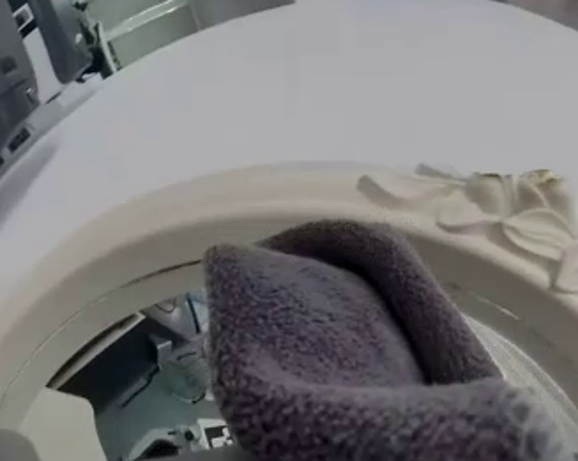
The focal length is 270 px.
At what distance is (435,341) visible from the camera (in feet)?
0.20

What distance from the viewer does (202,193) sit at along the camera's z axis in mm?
179

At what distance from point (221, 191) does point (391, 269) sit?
0.407ft

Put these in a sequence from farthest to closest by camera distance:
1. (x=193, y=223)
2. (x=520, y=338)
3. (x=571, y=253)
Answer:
(x=193, y=223)
(x=520, y=338)
(x=571, y=253)

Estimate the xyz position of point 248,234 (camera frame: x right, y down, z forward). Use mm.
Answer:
(-23, 2, 162)

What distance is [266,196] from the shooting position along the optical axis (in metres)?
0.16

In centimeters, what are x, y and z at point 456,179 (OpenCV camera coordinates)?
(8.2, -3.0, 11.9)

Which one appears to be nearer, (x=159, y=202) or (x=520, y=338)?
(x=520, y=338)

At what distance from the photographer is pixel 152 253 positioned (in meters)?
0.18

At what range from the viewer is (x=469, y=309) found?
0.405ft

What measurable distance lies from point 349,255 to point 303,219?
0.194 feet

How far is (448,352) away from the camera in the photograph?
0.192 feet

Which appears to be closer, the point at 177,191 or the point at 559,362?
the point at 559,362

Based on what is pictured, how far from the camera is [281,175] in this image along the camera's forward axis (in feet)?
0.55

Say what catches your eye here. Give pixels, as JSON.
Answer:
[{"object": "cloth", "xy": [368, 385]}, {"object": "glass", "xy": [110, 368]}]

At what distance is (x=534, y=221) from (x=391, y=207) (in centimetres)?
7.0

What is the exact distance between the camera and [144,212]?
18.8 cm

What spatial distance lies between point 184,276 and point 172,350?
35.99 inches
